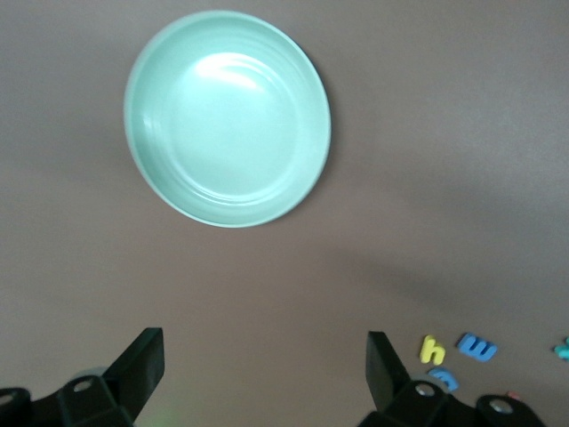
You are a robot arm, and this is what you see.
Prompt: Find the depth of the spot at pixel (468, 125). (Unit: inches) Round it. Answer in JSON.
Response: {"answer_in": 13}

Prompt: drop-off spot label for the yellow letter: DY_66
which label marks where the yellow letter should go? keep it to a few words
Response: label DY_66

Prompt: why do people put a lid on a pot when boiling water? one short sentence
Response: a lid traps the heat so the water boils faster.

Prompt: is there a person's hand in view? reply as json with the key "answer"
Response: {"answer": "no"}

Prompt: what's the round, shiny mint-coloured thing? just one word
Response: plate

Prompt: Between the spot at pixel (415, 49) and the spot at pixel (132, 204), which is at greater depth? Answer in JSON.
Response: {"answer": "spot at pixel (132, 204)"}

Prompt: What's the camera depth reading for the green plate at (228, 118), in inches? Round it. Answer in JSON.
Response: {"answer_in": 14}

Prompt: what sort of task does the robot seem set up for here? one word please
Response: pick-and-place

